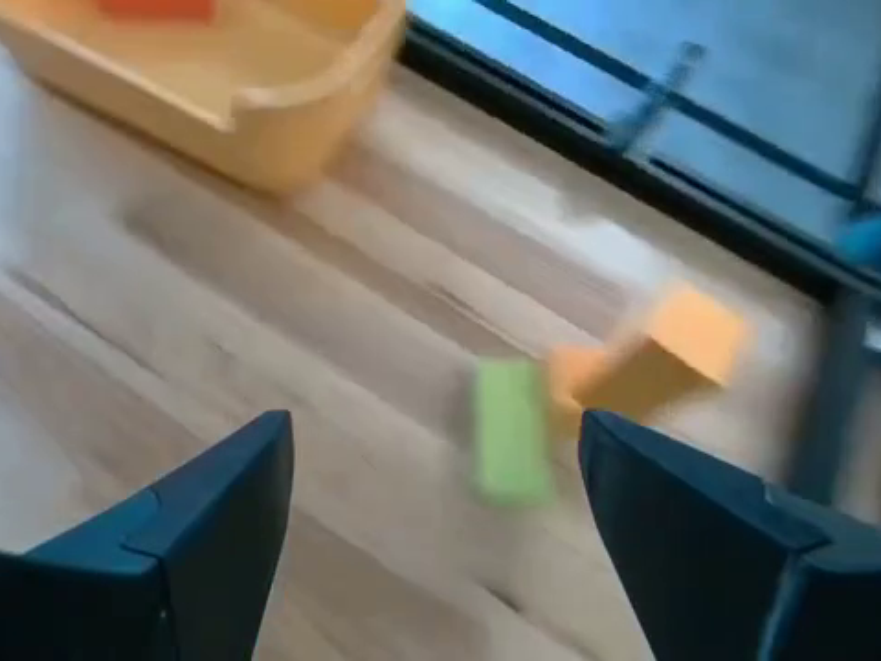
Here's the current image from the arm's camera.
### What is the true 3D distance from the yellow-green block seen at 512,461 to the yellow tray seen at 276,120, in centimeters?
Looks like 17.4 cm.

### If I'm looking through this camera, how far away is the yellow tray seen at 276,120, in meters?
Its depth is about 0.244 m.

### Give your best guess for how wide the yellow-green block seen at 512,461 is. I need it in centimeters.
roughly 3.2 cm

